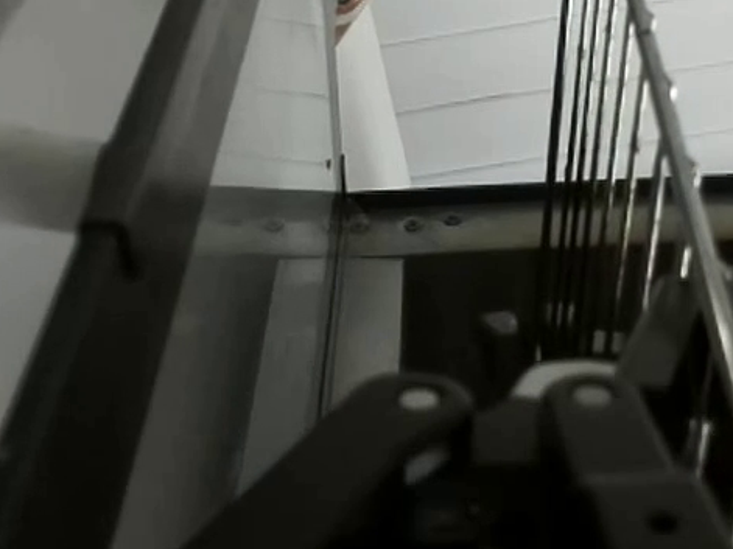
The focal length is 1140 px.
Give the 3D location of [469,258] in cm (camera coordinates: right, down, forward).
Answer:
(3.7, -0.6, 40.7)

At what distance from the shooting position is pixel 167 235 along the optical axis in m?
0.145

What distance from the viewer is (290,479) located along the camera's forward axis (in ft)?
0.371

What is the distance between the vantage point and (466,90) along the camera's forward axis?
1248mm

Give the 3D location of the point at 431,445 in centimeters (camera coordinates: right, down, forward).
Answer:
(0.7, 1.7, 11.6)

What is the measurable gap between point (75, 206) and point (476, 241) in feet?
0.910

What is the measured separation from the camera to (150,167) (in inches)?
5.26

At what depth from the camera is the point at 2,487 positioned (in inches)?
3.93

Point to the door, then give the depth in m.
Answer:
[196, 6], 0.162 m

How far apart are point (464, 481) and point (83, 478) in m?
0.037

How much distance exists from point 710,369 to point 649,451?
0.035m

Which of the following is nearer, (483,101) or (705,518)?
(705,518)

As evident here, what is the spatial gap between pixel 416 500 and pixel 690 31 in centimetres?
113.7

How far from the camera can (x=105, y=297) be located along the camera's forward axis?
0.401 feet

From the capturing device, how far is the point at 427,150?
129.7 cm

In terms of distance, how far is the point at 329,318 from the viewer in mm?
373
